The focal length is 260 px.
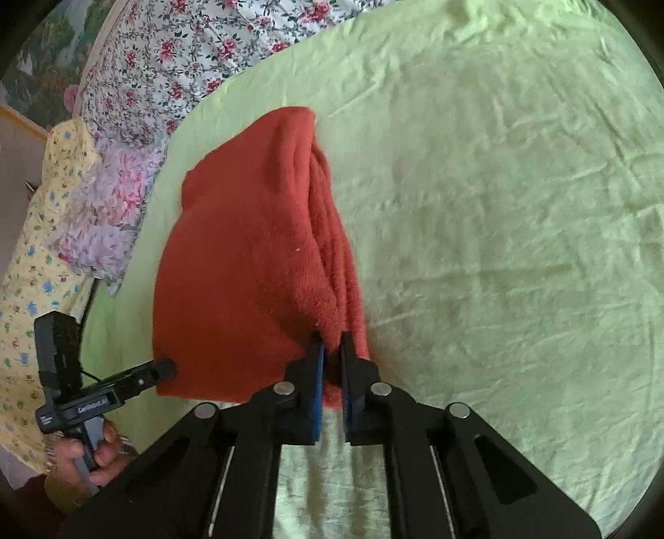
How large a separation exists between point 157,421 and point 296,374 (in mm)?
323

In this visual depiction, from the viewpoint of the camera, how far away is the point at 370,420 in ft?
0.23

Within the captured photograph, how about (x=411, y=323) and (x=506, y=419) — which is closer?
(x=506, y=419)

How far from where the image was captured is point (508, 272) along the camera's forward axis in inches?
4.37

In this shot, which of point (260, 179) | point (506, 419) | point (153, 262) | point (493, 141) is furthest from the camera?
point (153, 262)

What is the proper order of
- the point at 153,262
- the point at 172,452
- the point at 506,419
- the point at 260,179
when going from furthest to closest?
1. the point at 153,262
2. the point at 260,179
3. the point at 506,419
4. the point at 172,452

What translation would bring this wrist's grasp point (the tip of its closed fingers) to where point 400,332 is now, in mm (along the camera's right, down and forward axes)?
(40, -2, 12)

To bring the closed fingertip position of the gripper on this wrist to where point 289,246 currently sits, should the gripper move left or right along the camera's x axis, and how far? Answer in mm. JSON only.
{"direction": "left", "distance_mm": 25}

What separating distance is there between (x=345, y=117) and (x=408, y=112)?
0.07 metres

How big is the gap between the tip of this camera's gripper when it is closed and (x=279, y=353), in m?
0.04

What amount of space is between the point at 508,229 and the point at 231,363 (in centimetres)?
19.7

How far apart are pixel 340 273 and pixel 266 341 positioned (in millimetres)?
62

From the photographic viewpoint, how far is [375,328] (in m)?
0.15

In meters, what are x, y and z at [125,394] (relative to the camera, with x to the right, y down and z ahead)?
(-0.176, 0.104, 0.148)

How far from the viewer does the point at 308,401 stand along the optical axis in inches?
3.05

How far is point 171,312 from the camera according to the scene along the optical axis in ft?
0.70

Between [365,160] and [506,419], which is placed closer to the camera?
[506,419]

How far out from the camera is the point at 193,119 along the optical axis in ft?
1.39

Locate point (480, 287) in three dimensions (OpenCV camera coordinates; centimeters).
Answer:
(8.0, 0.8, 11.9)

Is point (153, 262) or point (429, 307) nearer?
point (429, 307)

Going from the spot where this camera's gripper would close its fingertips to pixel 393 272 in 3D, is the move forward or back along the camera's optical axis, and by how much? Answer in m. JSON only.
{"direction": "forward", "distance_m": 0.030}

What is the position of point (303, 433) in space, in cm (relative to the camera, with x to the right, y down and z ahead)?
(-0.8, 4.8, 6.5)

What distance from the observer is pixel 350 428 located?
6.8cm

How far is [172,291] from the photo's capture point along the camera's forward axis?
21.9 cm

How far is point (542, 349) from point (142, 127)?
2.659 feet

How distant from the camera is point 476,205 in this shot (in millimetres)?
133

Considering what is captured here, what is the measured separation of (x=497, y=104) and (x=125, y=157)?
0.75 metres
